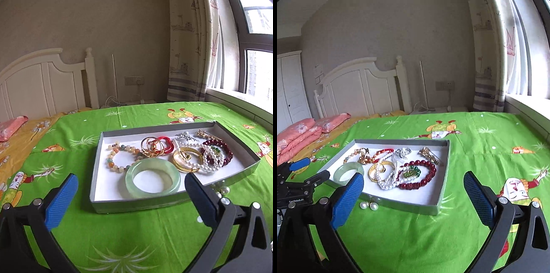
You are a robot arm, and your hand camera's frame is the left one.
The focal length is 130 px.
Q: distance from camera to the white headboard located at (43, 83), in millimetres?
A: Roughly 920 millimetres.
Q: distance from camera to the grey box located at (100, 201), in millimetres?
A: Roughly 125 millimetres.
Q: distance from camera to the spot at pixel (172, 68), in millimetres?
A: Roughly 881 millimetres.
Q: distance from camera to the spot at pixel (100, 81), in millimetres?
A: Roughly 1064 millimetres.
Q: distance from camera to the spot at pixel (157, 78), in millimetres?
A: Roughly 1146 millimetres.
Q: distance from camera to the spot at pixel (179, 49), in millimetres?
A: Roughly 775 millimetres.
